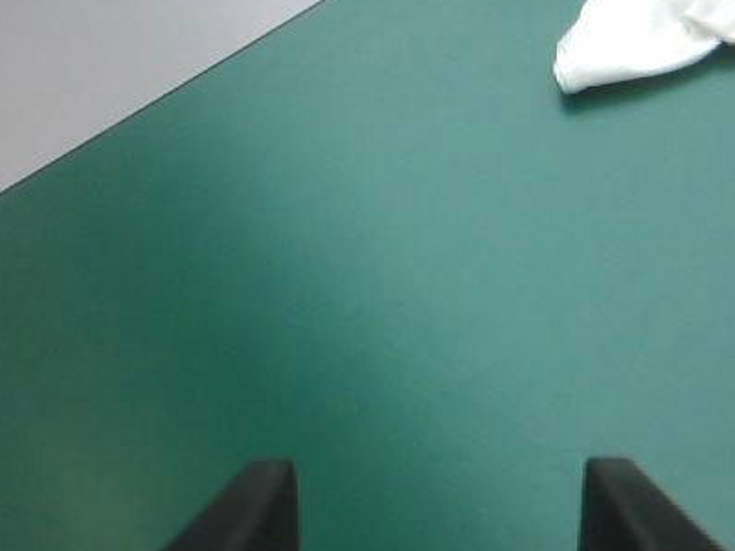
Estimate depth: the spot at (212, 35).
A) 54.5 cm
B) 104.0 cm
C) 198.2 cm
C

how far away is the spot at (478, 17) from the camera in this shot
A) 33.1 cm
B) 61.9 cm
B

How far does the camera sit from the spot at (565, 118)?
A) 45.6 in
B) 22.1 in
B

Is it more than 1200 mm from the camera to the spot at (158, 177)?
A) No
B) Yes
A

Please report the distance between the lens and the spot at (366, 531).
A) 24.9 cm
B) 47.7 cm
B

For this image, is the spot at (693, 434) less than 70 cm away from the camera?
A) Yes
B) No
A

